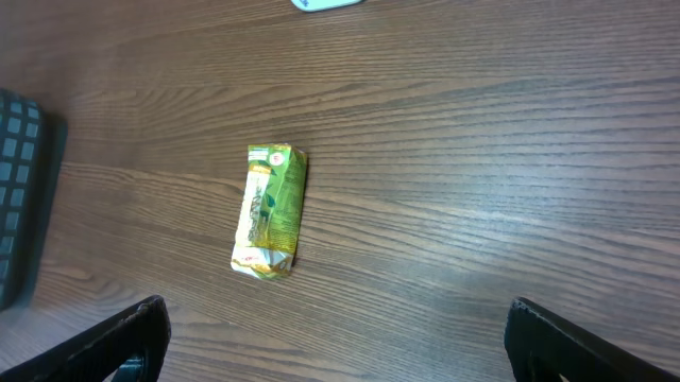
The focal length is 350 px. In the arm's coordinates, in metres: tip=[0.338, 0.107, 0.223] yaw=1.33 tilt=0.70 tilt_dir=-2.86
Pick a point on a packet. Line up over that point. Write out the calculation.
Packet: at (268, 231)
Spot straight below the gripper: (440, 267)
Gap right in the picture ≈ -0.158 m
Gap up in the picture ≈ 0.032 m
Picture right, in the arm's axes = (cos(yaw), sin(yaw)) = (cos(1.33), sin(1.33)) = (0.238, 0.971)
Picture up, in the arm's axes = (-sin(yaw), cos(yaw)) = (-0.971, 0.238)
Move = gap right × picture right + gap up × picture up = -0.158 × (0.238, 0.971) + 0.032 × (-0.971, 0.238) = (-0.069, -0.146) m
New position = tip + move = (0.338, 0.107) + (-0.069, -0.146) = (0.269, -0.039) m
Length of the move = √((-0.069)² + (-0.146)²) = 0.161 m
Already lined up (within 0.02 m)? 0.161 ≥ 0.02, so no
